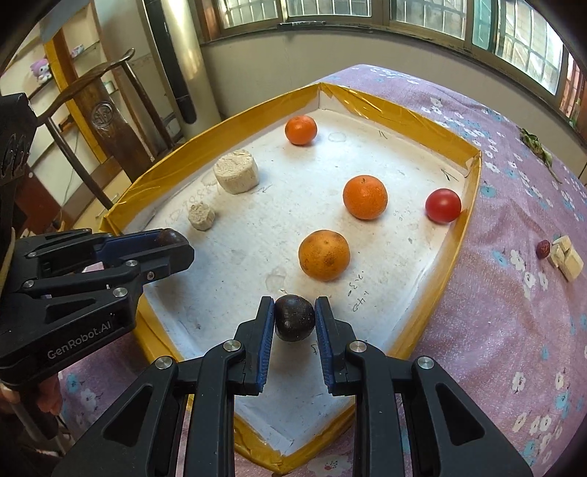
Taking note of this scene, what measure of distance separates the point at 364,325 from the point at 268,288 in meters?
0.067

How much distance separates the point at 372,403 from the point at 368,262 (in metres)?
0.112

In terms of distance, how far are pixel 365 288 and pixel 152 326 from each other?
139 mm

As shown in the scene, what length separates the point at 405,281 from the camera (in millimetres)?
141

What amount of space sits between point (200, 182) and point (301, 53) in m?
1.355

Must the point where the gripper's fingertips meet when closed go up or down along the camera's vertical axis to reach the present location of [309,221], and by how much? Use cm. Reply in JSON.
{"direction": "up", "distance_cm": 5.5}

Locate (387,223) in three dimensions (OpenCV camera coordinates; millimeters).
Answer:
(76, -17, 168)

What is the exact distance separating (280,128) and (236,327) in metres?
0.228

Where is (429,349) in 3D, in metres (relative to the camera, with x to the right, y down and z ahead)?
(0.089, 0.067, 0.115)

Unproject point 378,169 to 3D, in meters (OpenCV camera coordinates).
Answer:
(0.085, -0.074, 0.202)

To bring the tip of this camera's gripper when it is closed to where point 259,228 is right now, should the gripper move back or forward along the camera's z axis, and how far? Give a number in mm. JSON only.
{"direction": "forward", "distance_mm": 44}

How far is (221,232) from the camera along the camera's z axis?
173 mm

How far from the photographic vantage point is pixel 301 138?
0.215m

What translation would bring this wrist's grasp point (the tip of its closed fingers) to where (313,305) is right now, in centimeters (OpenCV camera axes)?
(1.3, 0.2, 1.0)

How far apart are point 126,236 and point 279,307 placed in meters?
0.112

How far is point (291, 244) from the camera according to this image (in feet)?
0.537

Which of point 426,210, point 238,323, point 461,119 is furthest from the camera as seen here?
point 461,119

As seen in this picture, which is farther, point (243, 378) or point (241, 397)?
point (241, 397)

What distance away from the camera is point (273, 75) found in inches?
47.92

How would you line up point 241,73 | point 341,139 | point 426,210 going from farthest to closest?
point 241,73 > point 341,139 > point 426,210

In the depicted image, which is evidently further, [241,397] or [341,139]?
[341,139]

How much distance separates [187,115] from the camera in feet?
4.621

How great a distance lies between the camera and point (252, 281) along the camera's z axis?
0.493ft

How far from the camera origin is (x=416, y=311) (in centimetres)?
11.7

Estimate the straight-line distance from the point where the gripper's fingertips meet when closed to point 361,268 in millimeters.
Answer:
55

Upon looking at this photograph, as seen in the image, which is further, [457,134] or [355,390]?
[457,134]

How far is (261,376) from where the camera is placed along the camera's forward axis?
68 mm
